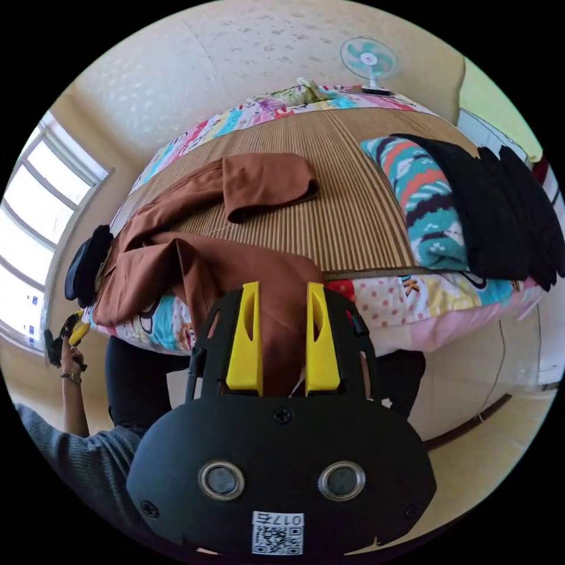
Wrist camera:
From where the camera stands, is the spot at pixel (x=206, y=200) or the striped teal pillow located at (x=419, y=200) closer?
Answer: the striped teal pillow located at (x=419, y=200)
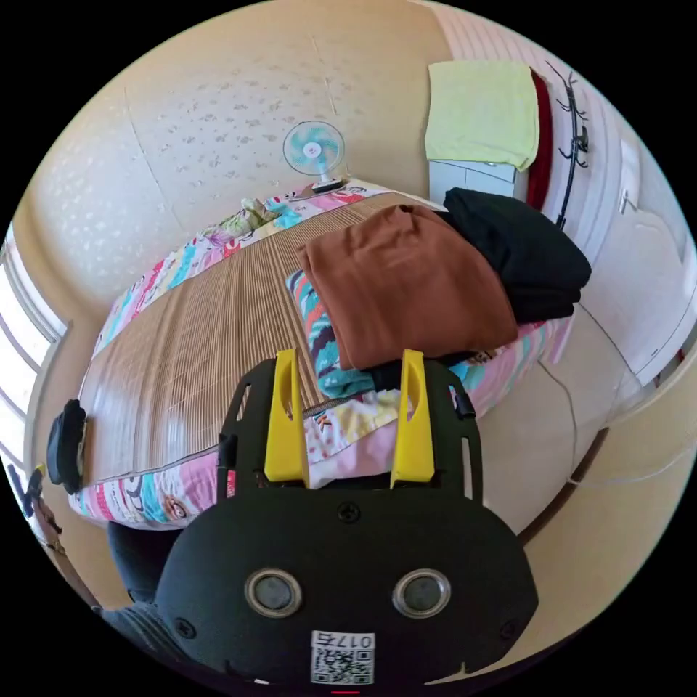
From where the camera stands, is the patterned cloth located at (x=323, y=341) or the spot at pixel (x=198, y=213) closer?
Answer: the patterned cloth located at (x=323, y=341)
